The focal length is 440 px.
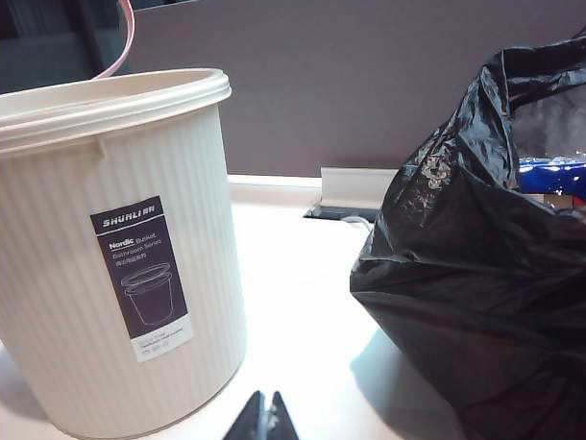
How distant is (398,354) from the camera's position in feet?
1.315

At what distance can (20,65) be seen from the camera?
289.6 cm

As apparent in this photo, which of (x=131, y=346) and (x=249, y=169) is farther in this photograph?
(x=249, y=169)

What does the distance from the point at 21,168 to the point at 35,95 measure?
23.0cm

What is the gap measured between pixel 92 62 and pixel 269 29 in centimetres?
311.5

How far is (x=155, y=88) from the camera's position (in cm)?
43.2

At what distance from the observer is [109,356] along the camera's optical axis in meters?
0.313

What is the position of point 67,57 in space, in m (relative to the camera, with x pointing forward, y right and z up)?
(3.180, -1.607, 1.163)

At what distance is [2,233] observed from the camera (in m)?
0.262

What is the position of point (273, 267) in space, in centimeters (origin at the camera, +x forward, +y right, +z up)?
(58.0, -2.6, -6.3)

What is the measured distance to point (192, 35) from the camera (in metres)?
0.802

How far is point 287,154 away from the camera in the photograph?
0.819m

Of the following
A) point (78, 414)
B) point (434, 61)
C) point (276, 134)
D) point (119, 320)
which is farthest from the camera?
point (276, 134)

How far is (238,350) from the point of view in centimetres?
40.5

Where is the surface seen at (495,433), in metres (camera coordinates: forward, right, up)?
(0.284, 0.133, -0.140)

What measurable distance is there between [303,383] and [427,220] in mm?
222

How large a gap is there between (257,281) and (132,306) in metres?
0.258

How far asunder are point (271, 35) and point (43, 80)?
290.5 centimetres

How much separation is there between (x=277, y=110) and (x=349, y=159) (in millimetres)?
158

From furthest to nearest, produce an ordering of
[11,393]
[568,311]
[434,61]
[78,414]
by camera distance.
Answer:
[434,61], [11,393], [78,414], [568,311]

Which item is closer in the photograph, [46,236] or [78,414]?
[46,236]

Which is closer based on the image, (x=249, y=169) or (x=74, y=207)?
(x=74, y=207)

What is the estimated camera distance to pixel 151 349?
12.72 inches
